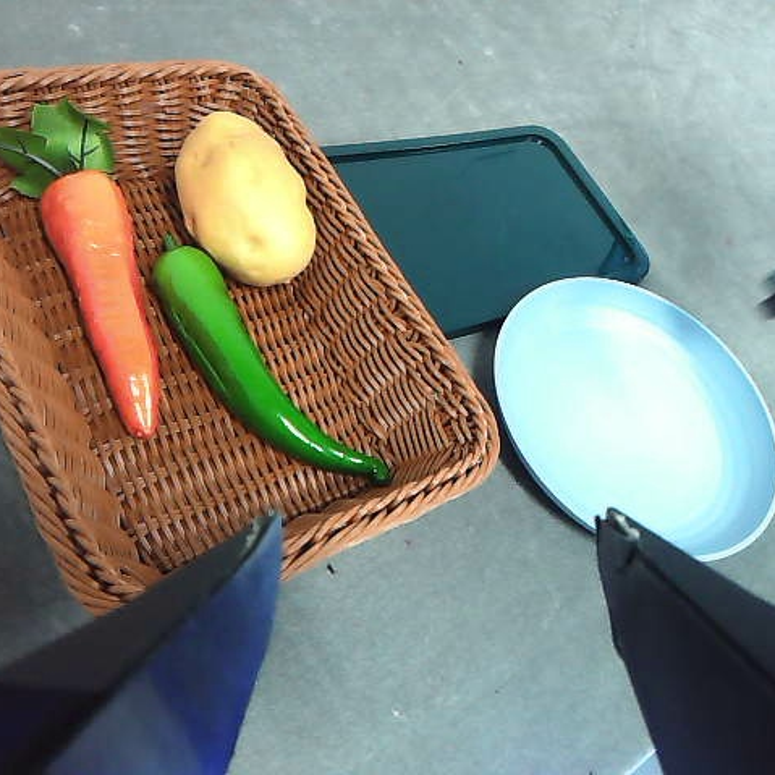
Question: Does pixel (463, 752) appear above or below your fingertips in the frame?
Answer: Pixel (463, 752) appears below the fingertips in the frame.

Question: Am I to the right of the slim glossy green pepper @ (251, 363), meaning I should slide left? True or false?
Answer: true

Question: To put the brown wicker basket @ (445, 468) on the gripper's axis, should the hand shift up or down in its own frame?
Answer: In the gripper frame, the vertical direction toward the brown wicker basket @ (445, 468) is down.

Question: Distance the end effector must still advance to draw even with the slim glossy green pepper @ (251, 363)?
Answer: 220 mm along the approach axis.

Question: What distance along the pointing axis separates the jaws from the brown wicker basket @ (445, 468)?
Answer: 193 mm from the fingertips.

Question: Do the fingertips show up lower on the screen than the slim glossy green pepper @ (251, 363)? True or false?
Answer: True.

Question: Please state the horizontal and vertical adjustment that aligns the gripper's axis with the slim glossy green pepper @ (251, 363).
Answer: It's 92 mm left and 41 mm down in the gripper's frame.

